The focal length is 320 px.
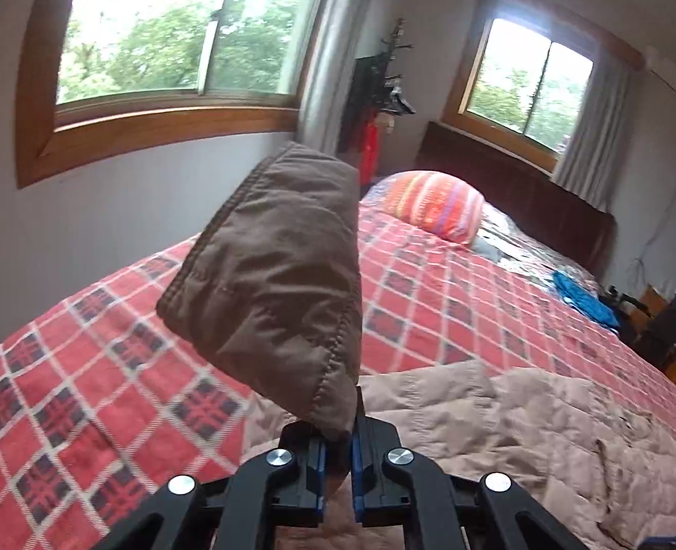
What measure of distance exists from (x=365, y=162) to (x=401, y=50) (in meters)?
1.327

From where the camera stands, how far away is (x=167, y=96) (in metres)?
1.025

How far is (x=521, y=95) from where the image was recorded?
206.6 centimetres

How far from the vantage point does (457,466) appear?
19.5 cm

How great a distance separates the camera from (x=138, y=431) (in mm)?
190

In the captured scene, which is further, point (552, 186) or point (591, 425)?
point (552, 186)

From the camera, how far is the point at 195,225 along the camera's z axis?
1.385 m

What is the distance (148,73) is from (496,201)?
2510 millimetres

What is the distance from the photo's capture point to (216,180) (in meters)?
1.412

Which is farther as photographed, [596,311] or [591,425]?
[596,311]

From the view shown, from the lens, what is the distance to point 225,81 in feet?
4.309

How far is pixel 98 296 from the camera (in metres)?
0.299

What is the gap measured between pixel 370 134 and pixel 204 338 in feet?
7.307

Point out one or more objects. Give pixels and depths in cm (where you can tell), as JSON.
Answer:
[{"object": "beige quilted padded jacket", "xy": [281, 293], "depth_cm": 9.2}, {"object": "red plaid bedspread", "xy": [55, 376]}]

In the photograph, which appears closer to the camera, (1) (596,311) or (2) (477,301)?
(2) (477,301)

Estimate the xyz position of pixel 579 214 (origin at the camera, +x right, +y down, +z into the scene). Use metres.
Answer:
(1.966, -0.570, 2.031)

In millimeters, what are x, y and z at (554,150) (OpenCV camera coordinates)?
(1784, -1109, 2059)

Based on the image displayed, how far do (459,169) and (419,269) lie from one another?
2.266 m
